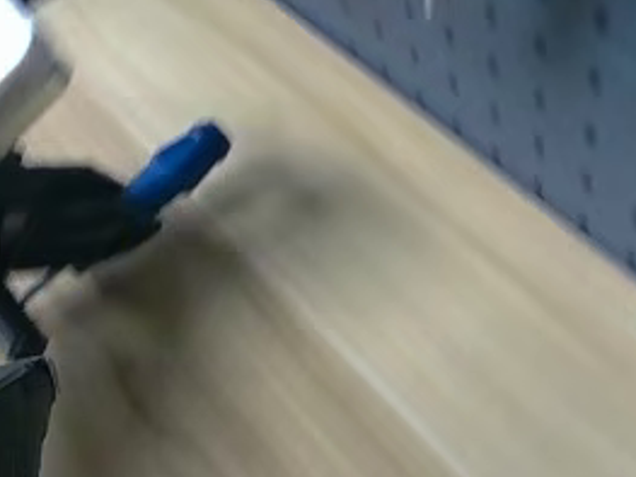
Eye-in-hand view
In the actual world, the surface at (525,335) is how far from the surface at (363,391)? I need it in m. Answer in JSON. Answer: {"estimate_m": 0.061}
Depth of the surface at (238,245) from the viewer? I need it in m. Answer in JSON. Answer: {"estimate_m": 0.395}
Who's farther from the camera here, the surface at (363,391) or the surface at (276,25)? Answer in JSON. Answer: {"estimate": "surface at (276,25)"}
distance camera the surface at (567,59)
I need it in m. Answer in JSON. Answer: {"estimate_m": 0.307}
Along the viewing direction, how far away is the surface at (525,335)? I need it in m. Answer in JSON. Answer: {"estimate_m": 0.343}
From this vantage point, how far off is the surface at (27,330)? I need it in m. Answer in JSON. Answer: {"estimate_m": 0.340}
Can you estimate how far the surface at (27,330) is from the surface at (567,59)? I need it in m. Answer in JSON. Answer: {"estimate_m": 0.206}
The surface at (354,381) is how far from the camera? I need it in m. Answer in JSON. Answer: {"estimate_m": 0.344}
